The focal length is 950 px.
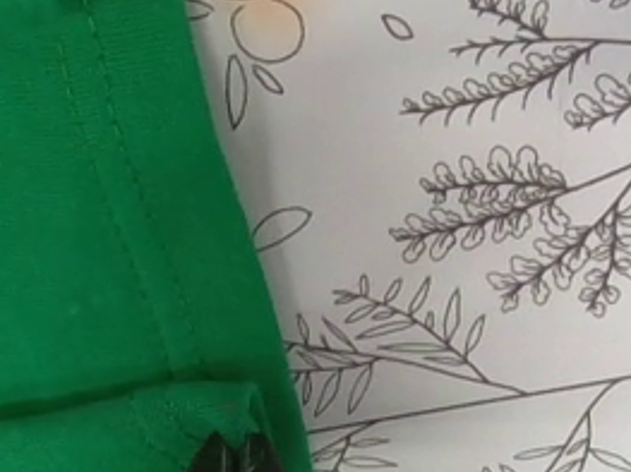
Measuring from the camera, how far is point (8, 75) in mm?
132

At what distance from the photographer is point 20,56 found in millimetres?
131

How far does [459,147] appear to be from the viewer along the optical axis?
0.14 meters

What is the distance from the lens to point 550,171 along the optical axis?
0.14 metres

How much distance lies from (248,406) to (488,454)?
4.1cm

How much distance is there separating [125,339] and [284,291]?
26 millimetres

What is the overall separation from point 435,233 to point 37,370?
2.66 inches

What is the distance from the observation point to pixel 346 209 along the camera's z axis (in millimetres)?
140

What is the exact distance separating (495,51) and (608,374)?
0.177 ft

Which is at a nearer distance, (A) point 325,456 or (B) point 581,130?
(B) point 581,130

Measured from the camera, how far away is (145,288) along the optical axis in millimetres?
144

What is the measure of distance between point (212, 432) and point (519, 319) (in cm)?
5.0

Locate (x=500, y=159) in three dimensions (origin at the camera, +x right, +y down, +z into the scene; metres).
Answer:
(0.026, -0.010, 0.136)

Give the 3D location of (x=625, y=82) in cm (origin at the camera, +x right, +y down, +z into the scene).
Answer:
(4.1, -2.0, 13.0)

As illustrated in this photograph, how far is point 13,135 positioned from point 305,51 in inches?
1.71

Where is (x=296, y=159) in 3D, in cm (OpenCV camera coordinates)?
(-0.3, -1.1, 13.7)

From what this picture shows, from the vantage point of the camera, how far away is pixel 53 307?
146 millimetres

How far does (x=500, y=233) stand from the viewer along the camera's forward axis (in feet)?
0.46

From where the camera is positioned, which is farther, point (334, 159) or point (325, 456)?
point (325, 456)

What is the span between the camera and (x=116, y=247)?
0.463ft
